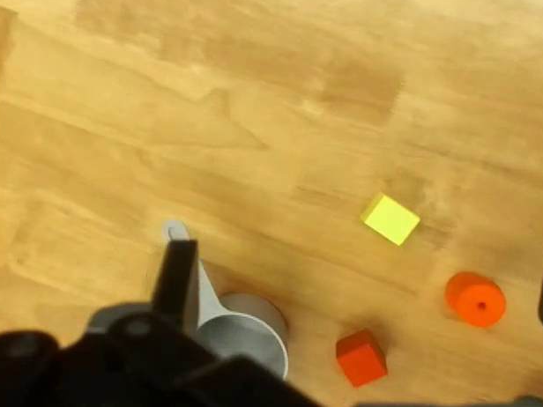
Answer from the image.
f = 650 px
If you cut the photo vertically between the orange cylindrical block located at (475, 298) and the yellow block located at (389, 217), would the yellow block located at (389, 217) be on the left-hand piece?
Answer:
Yes
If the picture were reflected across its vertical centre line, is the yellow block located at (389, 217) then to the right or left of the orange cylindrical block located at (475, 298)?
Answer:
Right
